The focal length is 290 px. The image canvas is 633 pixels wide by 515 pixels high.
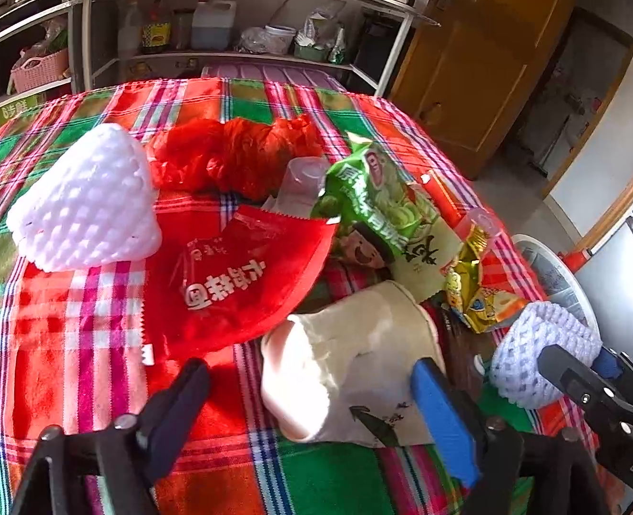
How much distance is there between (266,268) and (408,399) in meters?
0.083

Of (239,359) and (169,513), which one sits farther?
(239,359)

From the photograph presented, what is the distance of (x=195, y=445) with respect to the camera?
0.088m

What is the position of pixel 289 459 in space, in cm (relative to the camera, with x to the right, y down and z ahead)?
(-1.0, 7.8, 9.5)

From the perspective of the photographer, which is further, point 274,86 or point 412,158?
point 274,86

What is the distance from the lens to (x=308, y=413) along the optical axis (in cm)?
8.4

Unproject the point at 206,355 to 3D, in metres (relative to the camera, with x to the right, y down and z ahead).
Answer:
(-0.047, 0.041, 0.113)

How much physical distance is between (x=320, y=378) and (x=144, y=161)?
0.362 feet

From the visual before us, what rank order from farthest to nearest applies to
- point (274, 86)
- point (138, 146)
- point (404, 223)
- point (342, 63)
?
point (342, 63) → point (274, 86) → point (404, 223) → point (138, 146)

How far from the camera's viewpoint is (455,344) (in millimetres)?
142

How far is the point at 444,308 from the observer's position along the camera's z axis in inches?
6.19

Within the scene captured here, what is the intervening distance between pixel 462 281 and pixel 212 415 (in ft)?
0.435

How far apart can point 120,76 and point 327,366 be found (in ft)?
4.397

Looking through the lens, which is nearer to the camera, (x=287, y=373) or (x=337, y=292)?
(x=287, y=373)

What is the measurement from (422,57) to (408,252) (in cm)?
114.2

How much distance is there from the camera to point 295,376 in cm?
9.0

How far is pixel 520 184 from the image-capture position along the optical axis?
193.4 cm

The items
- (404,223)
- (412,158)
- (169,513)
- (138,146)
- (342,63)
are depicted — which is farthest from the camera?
(342,63)

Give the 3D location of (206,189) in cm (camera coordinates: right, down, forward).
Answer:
(-6.7, -4.2, 16.7)

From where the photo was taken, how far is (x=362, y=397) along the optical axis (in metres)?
0.096

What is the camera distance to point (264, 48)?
0.906 meters

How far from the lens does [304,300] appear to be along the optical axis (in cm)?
14.5

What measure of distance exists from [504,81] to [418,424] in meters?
1.570
